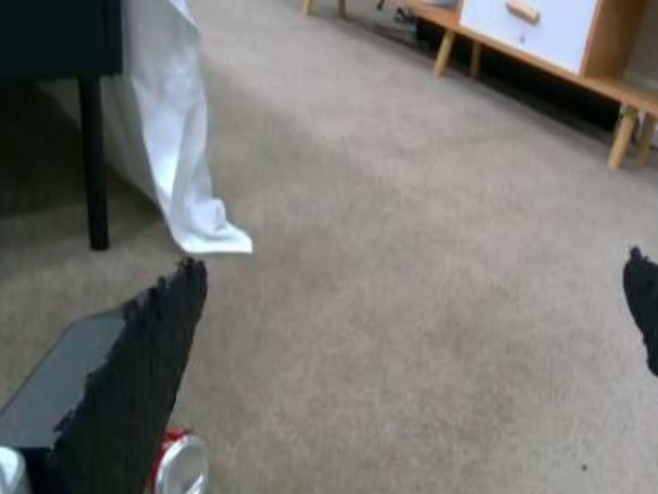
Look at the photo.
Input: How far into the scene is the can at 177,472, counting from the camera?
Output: 17.4 in
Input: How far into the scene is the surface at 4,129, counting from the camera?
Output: 39.5 in
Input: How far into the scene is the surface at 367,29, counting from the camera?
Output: 88.3 in
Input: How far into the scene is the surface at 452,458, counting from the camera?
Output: 21.3 in
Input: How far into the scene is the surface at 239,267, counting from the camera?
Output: 29.9 in
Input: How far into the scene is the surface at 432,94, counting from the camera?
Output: 64.6 in
